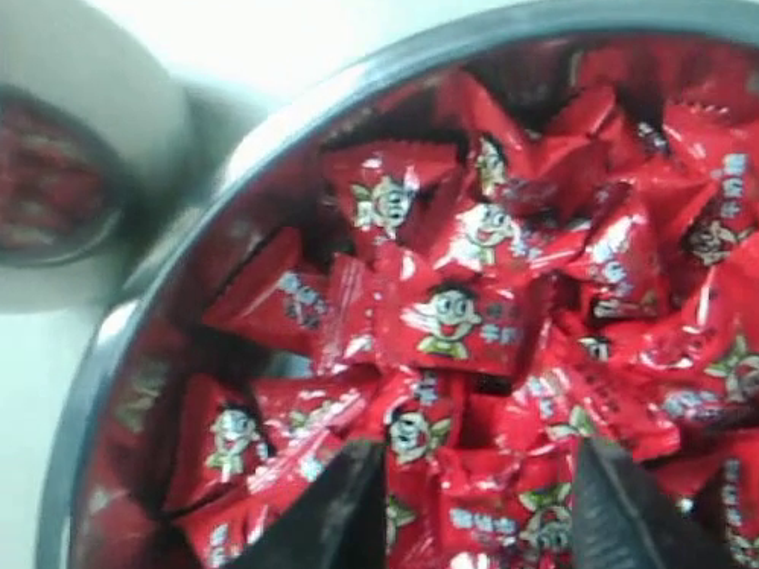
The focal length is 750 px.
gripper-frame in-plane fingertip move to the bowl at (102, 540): 8 centimetres to the left, 4 centimetres down
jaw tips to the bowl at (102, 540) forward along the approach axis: 3 centimetres
